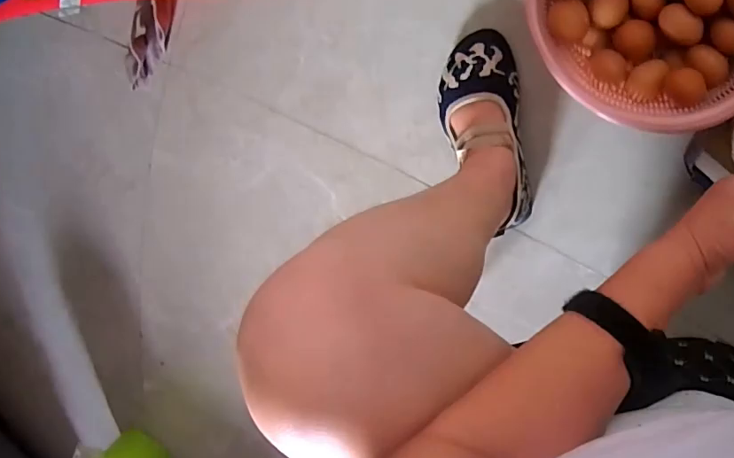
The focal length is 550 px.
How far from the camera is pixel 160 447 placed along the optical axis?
115.6 cm

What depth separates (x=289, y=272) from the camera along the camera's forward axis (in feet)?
1.06

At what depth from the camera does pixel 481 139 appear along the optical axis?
0.60 metres

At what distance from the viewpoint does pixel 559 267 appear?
0.68 meters

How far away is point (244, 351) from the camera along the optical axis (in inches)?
11.49

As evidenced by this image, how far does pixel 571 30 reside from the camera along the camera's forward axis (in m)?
0.50

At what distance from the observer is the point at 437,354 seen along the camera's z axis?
299mm

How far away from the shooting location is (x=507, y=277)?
2.345ft

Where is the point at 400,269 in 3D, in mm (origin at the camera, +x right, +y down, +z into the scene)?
(22, 26, 350)

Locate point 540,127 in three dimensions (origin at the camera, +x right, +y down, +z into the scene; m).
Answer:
(0.206, -0.129, 0.646)

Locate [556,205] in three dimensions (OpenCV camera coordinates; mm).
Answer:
(234, -32, 653)

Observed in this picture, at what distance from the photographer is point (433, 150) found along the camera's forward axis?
70.3cm
